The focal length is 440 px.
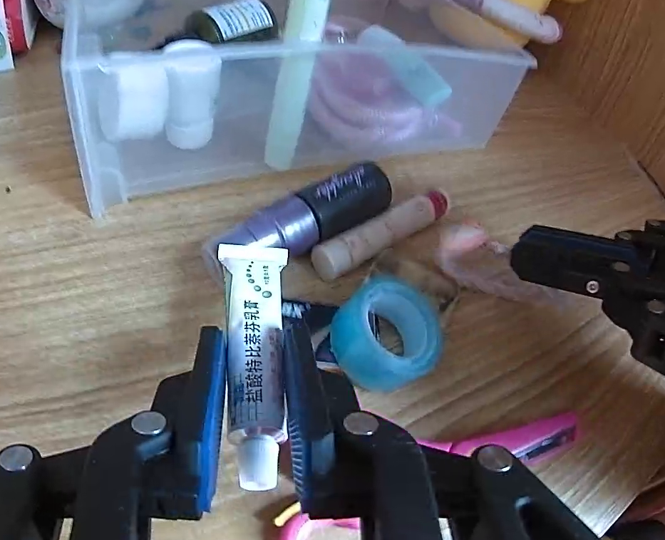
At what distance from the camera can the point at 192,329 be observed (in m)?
0.156

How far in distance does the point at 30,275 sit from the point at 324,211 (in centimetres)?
12.6

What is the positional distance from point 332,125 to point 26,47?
23.4 cm

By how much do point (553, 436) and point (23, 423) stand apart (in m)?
0.200

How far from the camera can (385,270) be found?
18.2cm

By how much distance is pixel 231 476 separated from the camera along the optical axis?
128mm

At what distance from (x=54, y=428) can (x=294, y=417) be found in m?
0.092

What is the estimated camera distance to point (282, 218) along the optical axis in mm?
172

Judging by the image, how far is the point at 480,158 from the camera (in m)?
0.275

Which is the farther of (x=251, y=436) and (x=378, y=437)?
(x=251, y=436)

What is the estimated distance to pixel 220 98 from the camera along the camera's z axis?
0.524 feet

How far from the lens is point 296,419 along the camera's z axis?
8.7 cm

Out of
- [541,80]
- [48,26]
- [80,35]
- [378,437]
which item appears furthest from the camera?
[541,80]

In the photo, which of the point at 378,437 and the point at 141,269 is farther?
the point at 141,269

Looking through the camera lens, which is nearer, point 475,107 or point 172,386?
point 172,386

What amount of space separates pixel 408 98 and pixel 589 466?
198 mm

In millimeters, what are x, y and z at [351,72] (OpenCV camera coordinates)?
(10, -86, 179)

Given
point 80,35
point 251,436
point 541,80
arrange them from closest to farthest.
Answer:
point 251,436, point 80,35, point 541,80

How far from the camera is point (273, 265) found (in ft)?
0.457

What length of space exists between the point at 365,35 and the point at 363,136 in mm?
84

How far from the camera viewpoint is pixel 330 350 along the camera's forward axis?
0.154m

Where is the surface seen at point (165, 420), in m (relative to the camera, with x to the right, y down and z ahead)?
(-0.031, 0.030, 0.077)

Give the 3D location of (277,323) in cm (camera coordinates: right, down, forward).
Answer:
(-1.6, 1.6, 12.7)
